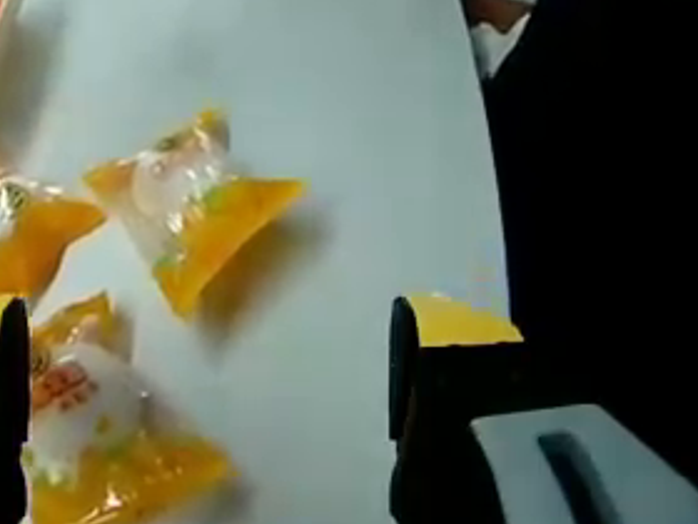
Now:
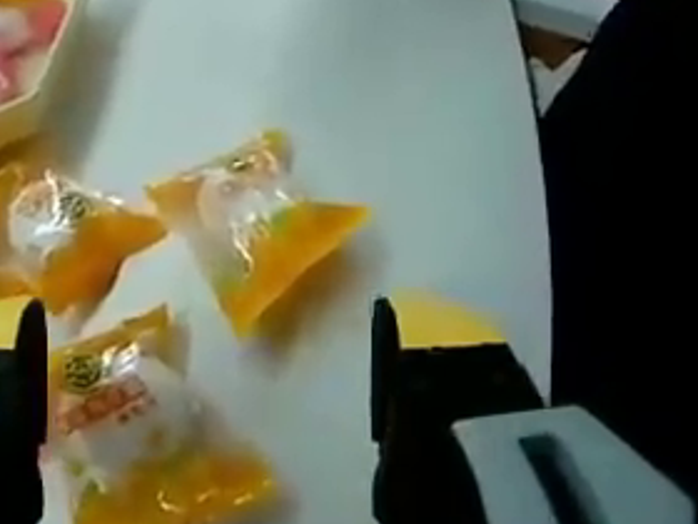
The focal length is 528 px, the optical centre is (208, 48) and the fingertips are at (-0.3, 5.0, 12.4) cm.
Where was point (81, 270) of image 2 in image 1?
[22, 261]
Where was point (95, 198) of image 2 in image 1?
[33, 189]
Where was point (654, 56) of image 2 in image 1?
[599, 11]
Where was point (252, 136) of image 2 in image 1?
[188, 117]
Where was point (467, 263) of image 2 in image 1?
[412, 231]
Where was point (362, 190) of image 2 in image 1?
[298, 163]
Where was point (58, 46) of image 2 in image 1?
out of view
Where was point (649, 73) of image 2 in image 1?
[595, 29]
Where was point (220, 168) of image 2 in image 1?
[153, 150]
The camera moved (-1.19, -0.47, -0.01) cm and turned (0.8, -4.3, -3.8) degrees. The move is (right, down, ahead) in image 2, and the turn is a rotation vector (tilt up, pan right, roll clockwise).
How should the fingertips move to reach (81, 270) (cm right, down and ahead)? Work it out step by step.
Same point in image 1: (22, 261)
Lens distortion: too large to triangulate
Estimated depth ≈ 15.3 cm
Right of the camera ≈ -4.0 cm
Down from the camera ≈ 7.0 cm
From the fingertips = (right, down, depth) − fingertips = (-4.0, 7.0, 15.3) − (-0.3, 5.0, 12.4) = (-3.7, 2.0, 2.9) cm
Is that point where the fingertips would close? no
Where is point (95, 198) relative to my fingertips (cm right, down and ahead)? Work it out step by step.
Same point in image 1: (33, 189)
Lens distortion: too large to triangulate
Estimated depth ≈ 17.1 cm
Right of the camera ≈ -3.8 cm
Down from the camera ≈ 5.1 cm
From the fingertips = (right, down, depth) − fingertips = (-3.8, 5.1, 17.1) − (-0.3, 5.0, 12.4) = (-3.5, 0.1, 4.7) cm
Is that point where the fingertips would close? no
